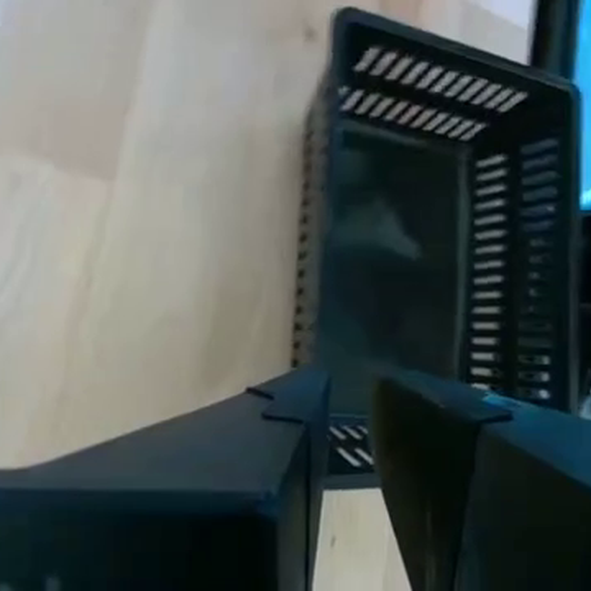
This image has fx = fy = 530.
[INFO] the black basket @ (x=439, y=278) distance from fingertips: 16 cm.
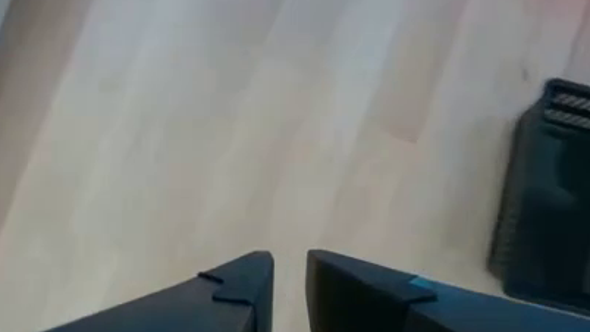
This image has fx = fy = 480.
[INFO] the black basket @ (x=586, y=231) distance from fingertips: 38 cm.
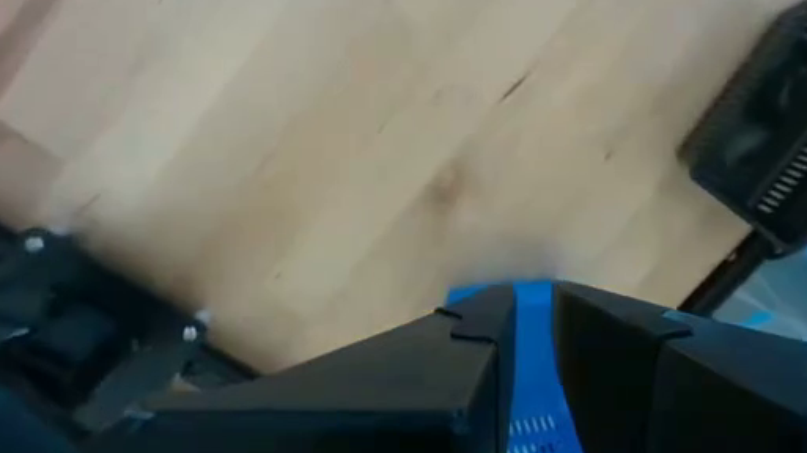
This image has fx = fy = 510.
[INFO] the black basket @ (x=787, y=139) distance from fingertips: 38 cm.
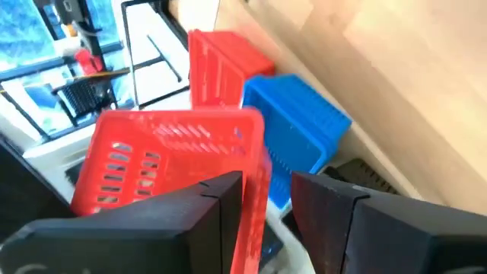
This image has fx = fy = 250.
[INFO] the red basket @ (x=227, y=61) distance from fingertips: 24 cm.
